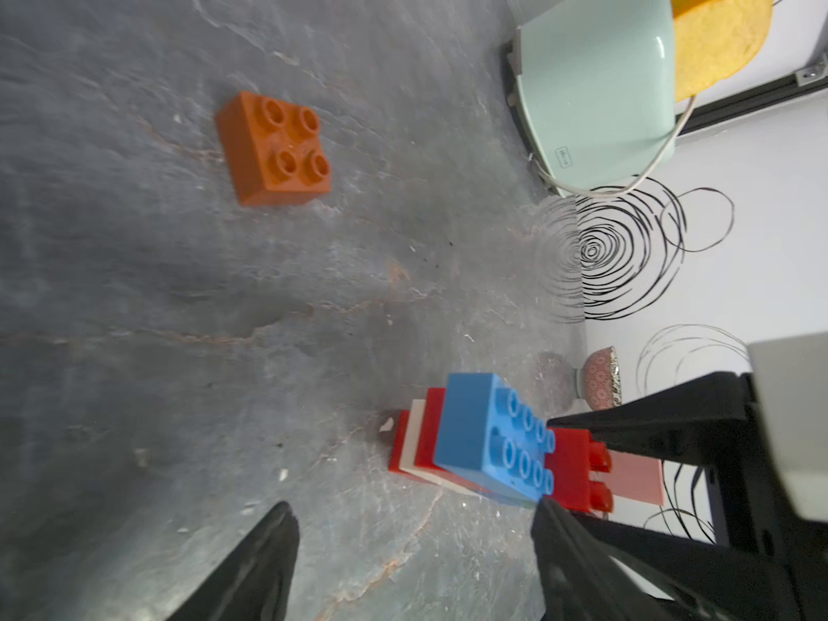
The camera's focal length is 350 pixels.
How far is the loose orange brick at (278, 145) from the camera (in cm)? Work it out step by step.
True size ≈ 3.6 cm
Edge pixels: (226, 158), (318, 136)
Size in the image = √((318 - 226)² + (158 - 136)²) = 95 px
Distance from the camera = focal length × true size / size in the image = 350 × 3.6 / 95 = 13.3 cm
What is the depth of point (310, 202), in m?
0.161
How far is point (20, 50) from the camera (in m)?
0.089
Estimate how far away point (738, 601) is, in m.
0.110
